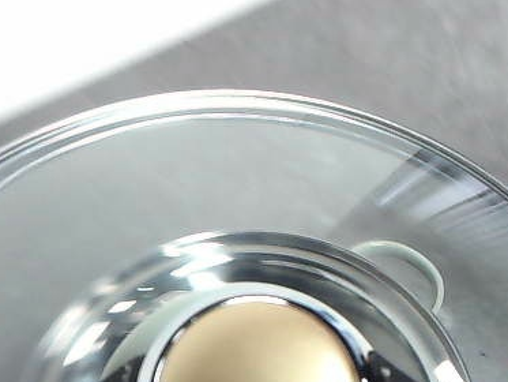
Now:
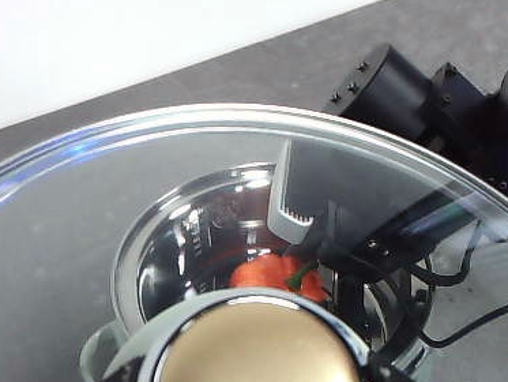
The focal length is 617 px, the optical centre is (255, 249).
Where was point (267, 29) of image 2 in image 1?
[189, 17]
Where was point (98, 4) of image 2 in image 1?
out of view
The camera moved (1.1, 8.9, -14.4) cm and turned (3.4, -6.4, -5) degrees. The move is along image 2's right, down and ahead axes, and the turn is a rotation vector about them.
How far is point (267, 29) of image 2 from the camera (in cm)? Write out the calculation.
In image 1: (189, 17)
Lens distortion: small
Corrected for the turn = (189, 17) rotated by (-3.4, 6.4, 5) degrees = (277, 57)
Shift in y = 57 - 29 = 28 px
Pixels from centre = 57 - 249 = -192 px
Depth = (focal length * move down - pixels from centre * move ahead) / shift = (617 * 8.9 - (-192) * (-14.4)) / 28 = (5491.3 - 2764.8) / 28 = 2726.5 / 28 = 97.4 cm
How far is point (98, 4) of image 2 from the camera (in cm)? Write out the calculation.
In image 1: out of view, so can't triangulate
Depth by eye ~ 79.3 cm
